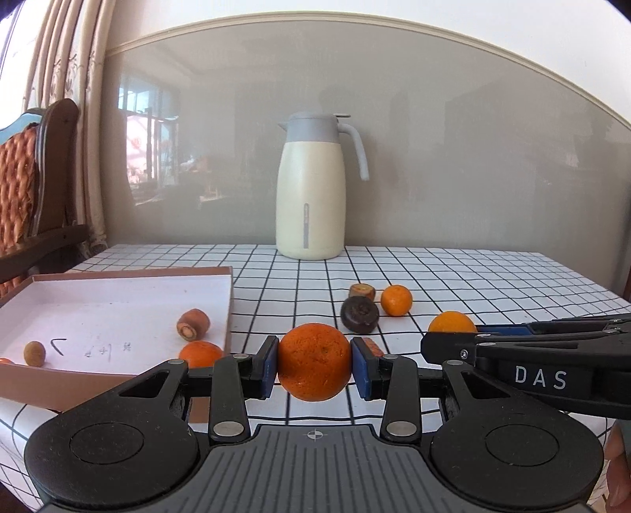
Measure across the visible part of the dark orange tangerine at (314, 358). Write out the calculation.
Actual span ≈ 3.9 cm
Endpoints: (314, 322), (314, 401)
Span in pixels = 401 - 322 = 79 px
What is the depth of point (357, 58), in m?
0.538
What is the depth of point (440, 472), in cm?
4.5
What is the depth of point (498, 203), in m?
0.645
